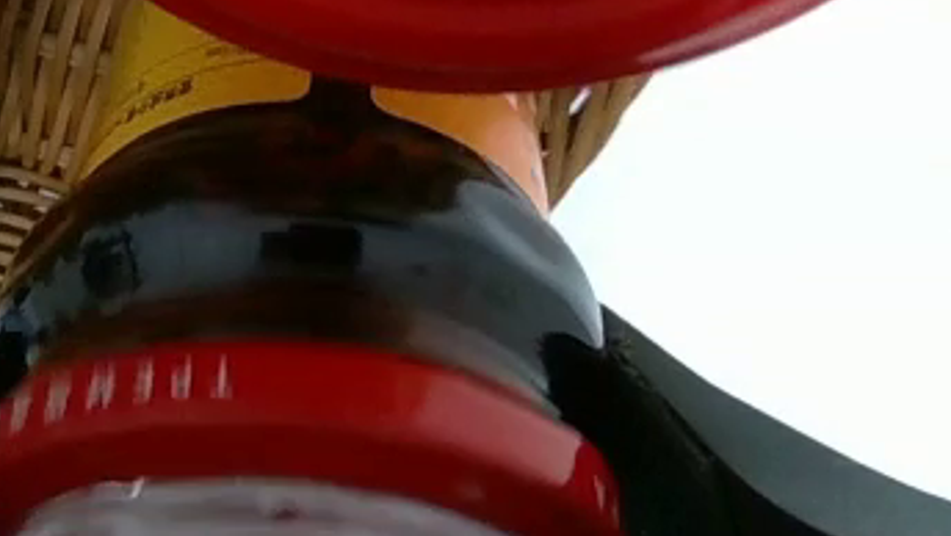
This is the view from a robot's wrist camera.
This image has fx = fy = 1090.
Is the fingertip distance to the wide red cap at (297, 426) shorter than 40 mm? Nope
